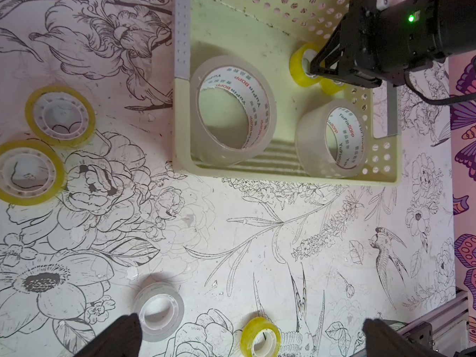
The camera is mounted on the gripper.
Give the along-axis distance from the fingertip plane to the small yellow tape roll at (261,337).
1) 130mm
2) 199mm
1
In end-effector terms, how much left/right and up/down until the tool tip points at the small yellow tape roll at (261,337)?
1) right by 13mm, up by 197mm
2) right by 13mm, down by 197mm
2
